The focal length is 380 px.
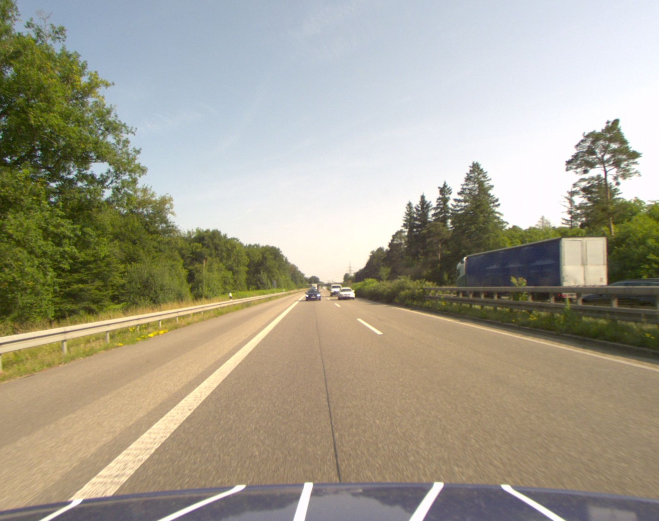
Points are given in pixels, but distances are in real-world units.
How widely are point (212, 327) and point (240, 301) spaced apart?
48.0ft

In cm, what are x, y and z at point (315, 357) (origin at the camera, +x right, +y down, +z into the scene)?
(-37, 231, 893)

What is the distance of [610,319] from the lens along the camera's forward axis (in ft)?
33.5

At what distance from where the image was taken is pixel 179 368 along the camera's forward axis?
315 inches

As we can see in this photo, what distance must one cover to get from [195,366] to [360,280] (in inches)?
2283

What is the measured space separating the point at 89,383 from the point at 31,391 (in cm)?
90

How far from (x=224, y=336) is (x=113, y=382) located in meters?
6.57

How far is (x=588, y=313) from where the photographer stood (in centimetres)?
1096

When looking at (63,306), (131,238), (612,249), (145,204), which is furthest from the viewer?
(145,204)

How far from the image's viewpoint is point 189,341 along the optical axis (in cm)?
1233

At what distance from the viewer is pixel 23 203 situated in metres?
14.6

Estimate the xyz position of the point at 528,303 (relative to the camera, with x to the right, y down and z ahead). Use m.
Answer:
(7.25, 1.63, 14.55)

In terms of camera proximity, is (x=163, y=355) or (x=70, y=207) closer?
(x=163, y=355)

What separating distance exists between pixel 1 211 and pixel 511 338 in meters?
21.2

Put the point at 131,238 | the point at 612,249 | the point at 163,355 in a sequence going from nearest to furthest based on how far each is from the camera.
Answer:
the point at 163,355 → the point at 612,249 → the point at 131,238

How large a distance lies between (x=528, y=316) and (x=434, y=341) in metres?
5.07

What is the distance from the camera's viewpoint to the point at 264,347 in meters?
10.8

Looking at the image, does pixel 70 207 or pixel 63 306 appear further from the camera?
pixel 63 306

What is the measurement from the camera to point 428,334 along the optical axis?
12.8 meters

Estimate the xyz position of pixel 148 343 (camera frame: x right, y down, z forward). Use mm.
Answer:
(-5952, 2709, 12010)

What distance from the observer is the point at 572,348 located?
32.1 ft

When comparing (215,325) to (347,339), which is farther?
(215,325)

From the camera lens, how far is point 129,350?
10629 millimetres
